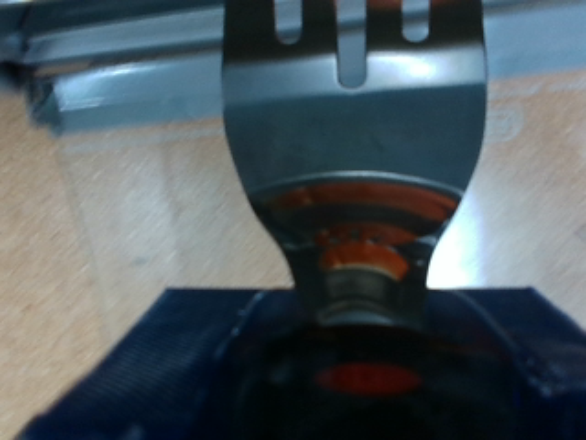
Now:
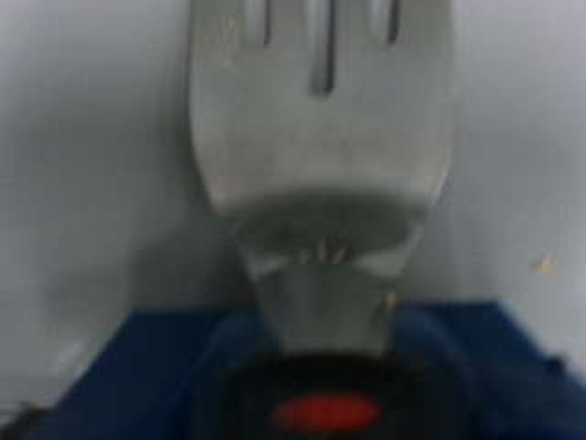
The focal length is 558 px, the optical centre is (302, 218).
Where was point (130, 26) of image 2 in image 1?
out of view
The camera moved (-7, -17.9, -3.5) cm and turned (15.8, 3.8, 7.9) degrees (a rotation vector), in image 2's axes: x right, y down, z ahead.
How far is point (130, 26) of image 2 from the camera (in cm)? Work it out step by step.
In image 1: out of view, so can't triangulate
Depth ~ 9.9 cm
